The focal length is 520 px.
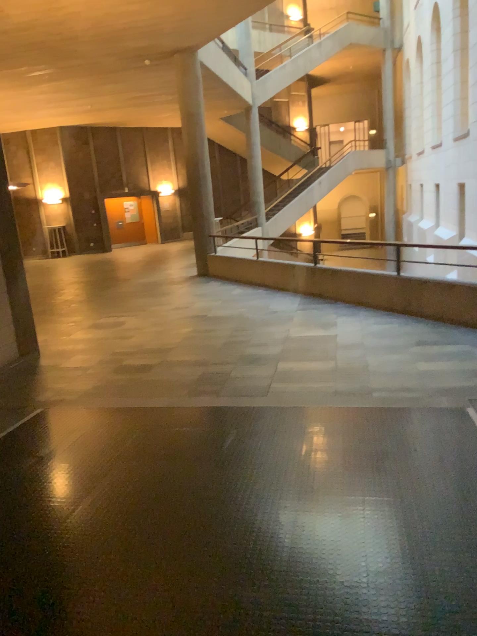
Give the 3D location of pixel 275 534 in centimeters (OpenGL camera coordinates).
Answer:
(19, -109, -254)

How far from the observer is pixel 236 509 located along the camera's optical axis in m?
2.79

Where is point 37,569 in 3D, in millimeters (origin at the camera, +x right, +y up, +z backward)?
(-930, -1198, -2424)

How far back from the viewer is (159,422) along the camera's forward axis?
13.6ft

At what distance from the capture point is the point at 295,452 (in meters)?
3.44

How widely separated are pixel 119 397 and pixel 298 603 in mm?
3059

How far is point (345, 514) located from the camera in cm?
267

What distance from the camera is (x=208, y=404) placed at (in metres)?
4.52

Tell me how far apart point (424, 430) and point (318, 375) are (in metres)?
1.42

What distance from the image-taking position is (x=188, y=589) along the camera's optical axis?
7.26ft

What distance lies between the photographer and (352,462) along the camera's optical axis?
3.25 meters

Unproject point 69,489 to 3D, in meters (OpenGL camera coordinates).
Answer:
(-1.01, -1.07, -3.13)

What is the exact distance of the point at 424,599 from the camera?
2053 millimetres

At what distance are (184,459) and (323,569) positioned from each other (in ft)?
4.54

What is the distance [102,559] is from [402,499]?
156 centimetres

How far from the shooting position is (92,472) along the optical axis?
334 centimetres
